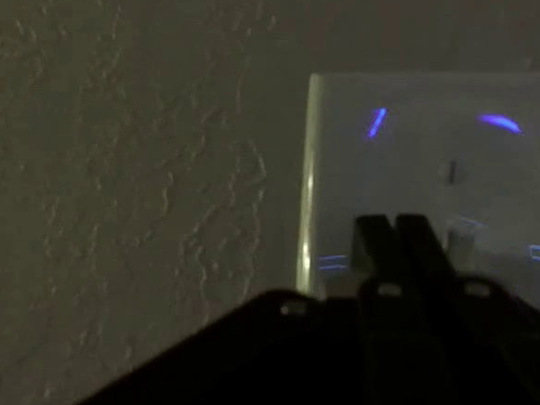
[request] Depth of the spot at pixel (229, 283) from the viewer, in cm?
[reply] 18.5 cm
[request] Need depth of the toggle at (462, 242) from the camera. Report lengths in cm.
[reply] 18.2 cm
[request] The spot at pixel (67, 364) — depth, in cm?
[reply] 18.2 cm
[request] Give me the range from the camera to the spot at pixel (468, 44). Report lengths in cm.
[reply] 20.3 cm
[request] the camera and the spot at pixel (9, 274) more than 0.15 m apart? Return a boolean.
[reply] true
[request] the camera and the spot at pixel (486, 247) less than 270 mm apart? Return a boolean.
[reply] true
